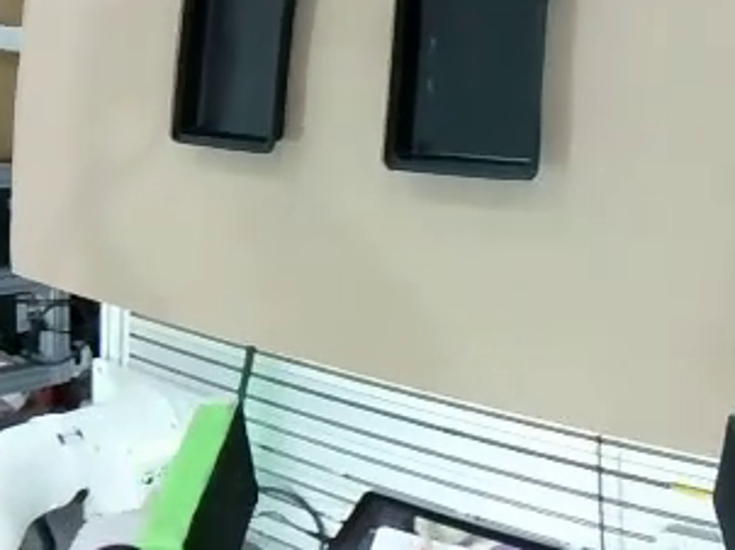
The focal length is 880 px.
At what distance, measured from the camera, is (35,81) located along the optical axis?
3.417 feet

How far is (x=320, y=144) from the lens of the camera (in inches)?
31.11

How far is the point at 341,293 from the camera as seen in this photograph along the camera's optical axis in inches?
31.26

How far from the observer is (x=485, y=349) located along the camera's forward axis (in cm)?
71.6

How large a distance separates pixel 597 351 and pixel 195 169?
17.83 inches

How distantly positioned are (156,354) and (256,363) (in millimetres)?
184

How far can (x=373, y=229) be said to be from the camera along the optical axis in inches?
30.24

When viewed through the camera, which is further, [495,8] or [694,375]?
[495,8]

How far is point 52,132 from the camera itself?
1028 mm

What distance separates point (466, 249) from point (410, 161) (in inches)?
3.39

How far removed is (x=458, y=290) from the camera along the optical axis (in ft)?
2.38

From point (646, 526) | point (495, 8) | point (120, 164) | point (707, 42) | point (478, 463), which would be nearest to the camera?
point (707, 42)

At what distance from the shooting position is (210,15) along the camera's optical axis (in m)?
0.85

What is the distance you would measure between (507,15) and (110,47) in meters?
0.50

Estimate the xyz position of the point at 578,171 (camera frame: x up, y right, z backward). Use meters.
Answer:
(0.079, 0.161, -0.652)

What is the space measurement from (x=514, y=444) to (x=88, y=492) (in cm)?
53.6

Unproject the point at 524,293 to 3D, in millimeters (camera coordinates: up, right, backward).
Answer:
(-15, 125, -691)

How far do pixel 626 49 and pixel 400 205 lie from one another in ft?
0.78

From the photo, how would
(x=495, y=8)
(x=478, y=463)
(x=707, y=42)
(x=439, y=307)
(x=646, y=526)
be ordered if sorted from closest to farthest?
(x=707, y=42) < (x=495, y=8) < (x=439, y=307) < (x=646, y=526) < (x=478, y=463)

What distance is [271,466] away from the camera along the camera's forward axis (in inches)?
41.95

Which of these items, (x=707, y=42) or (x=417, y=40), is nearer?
(x=707, y=42)

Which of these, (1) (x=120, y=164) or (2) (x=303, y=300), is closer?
(2) (x=303, y=300)

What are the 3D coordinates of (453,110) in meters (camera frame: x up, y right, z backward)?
(0.135, 0.070, -0.707)
